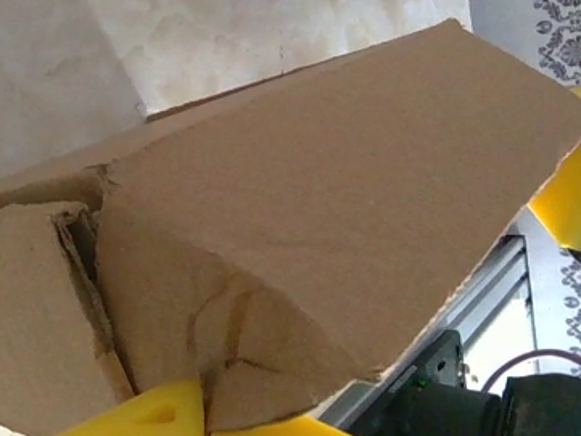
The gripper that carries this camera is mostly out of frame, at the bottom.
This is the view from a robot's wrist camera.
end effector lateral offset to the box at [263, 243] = 0.8cm right
